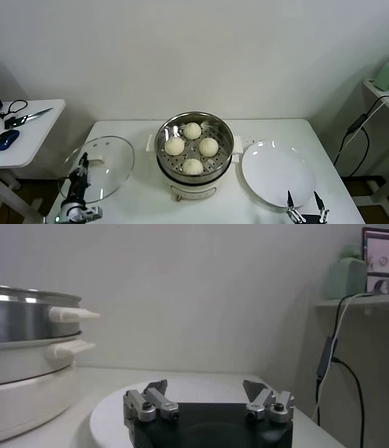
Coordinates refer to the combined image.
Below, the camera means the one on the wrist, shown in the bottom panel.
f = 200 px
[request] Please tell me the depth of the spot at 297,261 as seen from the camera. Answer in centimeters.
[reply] Maybe 71.7 cm.
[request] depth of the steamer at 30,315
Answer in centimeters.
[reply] 28.5 cm.
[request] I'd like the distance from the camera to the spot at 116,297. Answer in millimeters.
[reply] That's 654 mm.
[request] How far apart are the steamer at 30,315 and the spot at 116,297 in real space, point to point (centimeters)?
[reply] My estimate is 38.3 cm.
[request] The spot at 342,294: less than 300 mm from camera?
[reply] No
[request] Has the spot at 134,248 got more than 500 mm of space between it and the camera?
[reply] Yes
